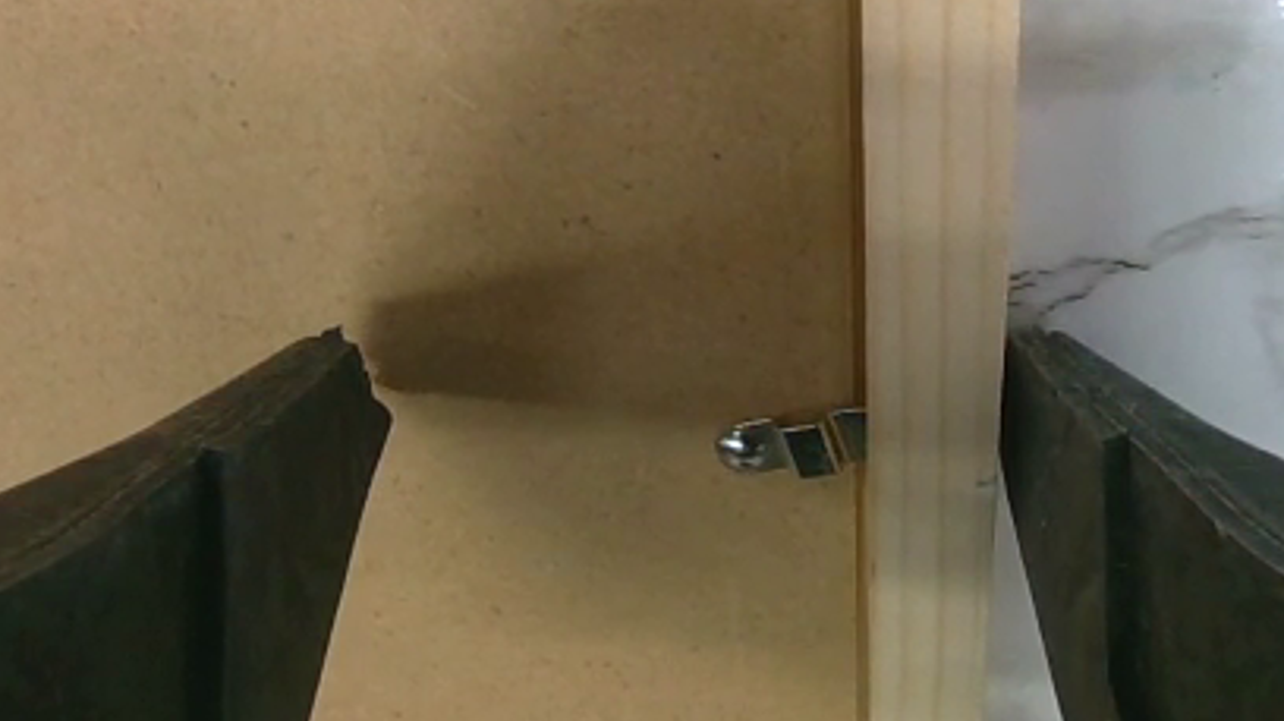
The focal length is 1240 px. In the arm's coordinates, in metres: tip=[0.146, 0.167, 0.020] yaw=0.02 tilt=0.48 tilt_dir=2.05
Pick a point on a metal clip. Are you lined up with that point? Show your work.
Metal clip: at (832, 442)
Going straight down, the gripper lands at: (686, 360)
Error right in the image: about 0.018 m
Error up in the image: about -0.008 m
Image right, in the arm's axes = (cos(yaw), sin(yaw)) = (cos(0.02), sin(0.02)) = (1.000, 0.020)
Image up, in the arm's axes = (-sin(yaw), cos(yaw)) = (-0.020, 1.000)
Move = error right * image right + error up * image up = 0.018 * (1.000, 0.020) + (-0.008) * (-0.020, 1.000) = (0.018, -0.008) m
New position = tip + move = (0.146, 0.167) + (0.018, -0.008) = (0.164, 0.159) m
Length of the move = sqrt(0.018^2 + (-0.008)^2) = 0.01970 m
Lined up (within 0.02 m)? 0.01970 < 0.02, so yes
